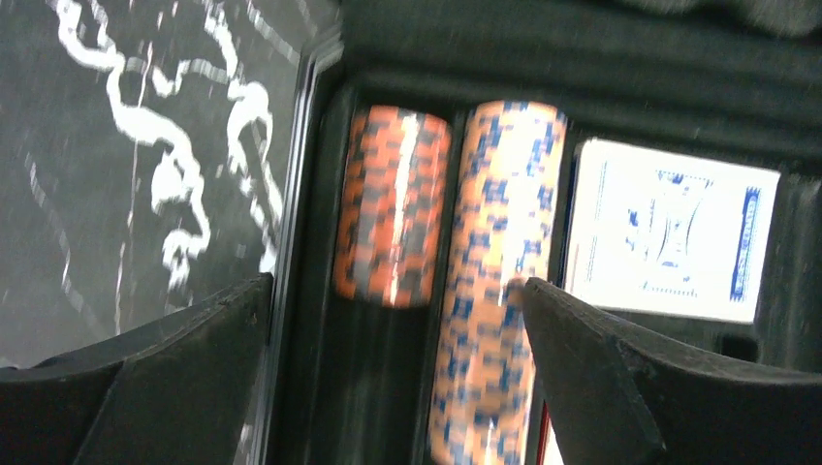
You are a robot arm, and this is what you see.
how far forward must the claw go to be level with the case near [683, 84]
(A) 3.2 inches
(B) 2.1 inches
B
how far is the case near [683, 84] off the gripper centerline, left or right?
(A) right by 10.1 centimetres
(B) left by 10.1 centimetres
A
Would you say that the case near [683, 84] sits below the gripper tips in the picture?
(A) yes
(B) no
B
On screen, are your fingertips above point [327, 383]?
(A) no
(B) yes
B
